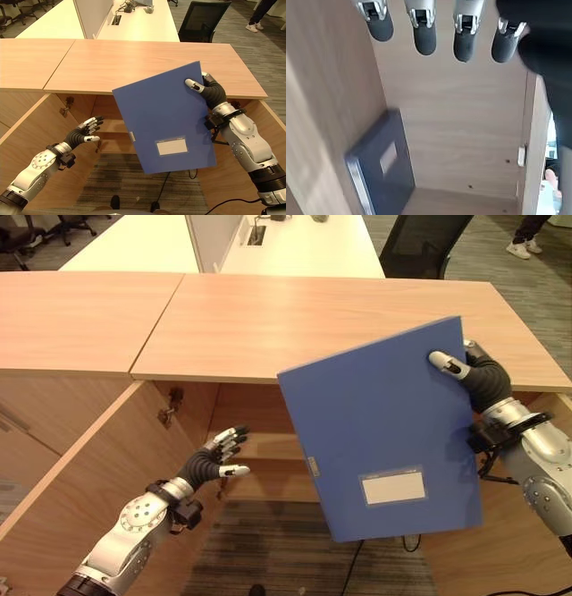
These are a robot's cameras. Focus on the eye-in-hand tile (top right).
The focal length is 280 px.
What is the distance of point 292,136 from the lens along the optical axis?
0.47 m

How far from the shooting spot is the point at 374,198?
0.66 m

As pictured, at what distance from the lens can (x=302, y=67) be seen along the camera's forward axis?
49.4 cm

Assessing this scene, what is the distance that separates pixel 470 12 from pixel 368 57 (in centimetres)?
54.8

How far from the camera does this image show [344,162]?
1.961 ft

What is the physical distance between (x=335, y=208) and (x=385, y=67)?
348mm

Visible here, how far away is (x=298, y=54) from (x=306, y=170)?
0.20 metres

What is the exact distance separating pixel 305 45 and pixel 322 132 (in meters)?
0.15

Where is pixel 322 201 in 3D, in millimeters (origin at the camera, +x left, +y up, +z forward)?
(203, -179, 541)

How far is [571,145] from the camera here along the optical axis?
0.07 m

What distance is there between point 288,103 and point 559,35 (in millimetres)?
474

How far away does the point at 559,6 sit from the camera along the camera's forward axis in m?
0.06

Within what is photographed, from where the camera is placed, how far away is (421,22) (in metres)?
0.18

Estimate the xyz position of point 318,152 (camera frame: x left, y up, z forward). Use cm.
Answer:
(20.3, -8.5, 53.2)

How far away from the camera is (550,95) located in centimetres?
7.3

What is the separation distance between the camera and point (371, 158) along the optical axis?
63.8cm

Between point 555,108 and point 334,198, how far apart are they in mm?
577

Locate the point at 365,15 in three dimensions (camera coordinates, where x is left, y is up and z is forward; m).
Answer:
(0.034, 0.049, 0.162)
